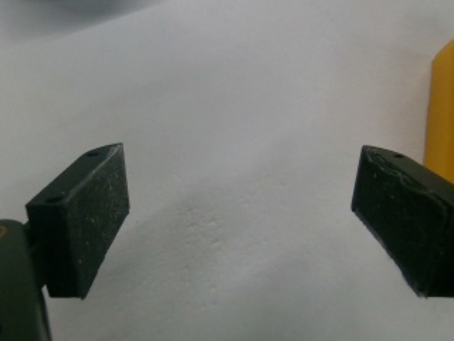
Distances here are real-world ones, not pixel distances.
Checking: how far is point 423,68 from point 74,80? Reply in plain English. Point 423,68 and point 74,80 sit about 20.4 cm from each other.
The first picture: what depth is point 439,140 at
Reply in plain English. The camera sees point 439,140 at a depth of 15.6 cm.
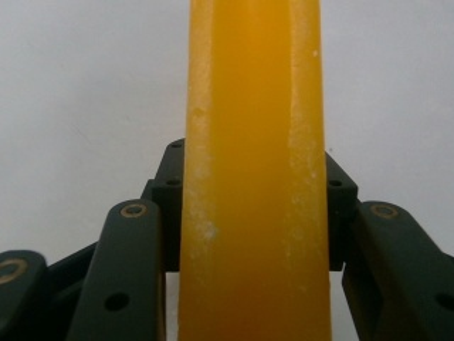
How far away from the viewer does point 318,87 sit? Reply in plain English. The photo places point 318,87 at a depth of 7.8 cm.
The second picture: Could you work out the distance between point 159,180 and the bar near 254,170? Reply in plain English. The Euclidean distance from point 159,180 to the bar near 254,170 measures 2.9 cm.
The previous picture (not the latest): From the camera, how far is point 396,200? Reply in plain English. Looking through the camera, point 396,200 is about 8.5 cm away.
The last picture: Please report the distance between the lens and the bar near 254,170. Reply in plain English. In camera coordinates, the bar near 254,170 has a depth of 7.3 cm.
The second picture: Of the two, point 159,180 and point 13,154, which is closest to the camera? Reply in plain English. Of point 159,180 and point 13,154, nearest the camera position is point 159,180.
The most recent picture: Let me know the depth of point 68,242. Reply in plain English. The camera sees point 68,242 at a depth of 12.7 cm.
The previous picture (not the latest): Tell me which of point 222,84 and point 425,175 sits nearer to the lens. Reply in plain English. Comparing point 222,84 and point 425,175, the smaller distance from the camera belongs to point 425,175.
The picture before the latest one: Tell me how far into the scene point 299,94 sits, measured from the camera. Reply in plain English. The distance from the camera to point 299,94 is 17.1 cm.
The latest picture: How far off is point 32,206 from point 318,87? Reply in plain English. Between point 318,87 and point 32,206, the distance is 12.3 cm.
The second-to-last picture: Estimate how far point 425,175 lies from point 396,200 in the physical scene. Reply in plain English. In the real scene, point 396,200 and point 425,175 are separated by 1.0 cm, point to point.
